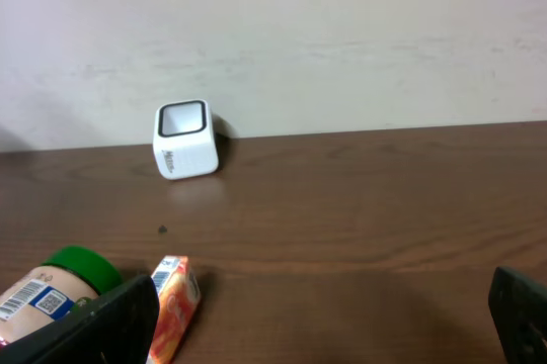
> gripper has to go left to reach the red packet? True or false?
true
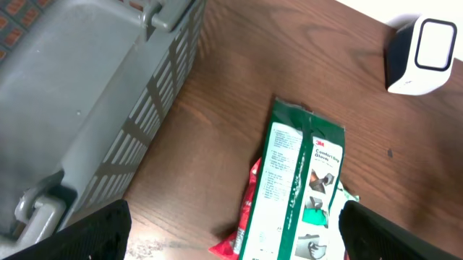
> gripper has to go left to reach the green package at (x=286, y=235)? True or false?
false
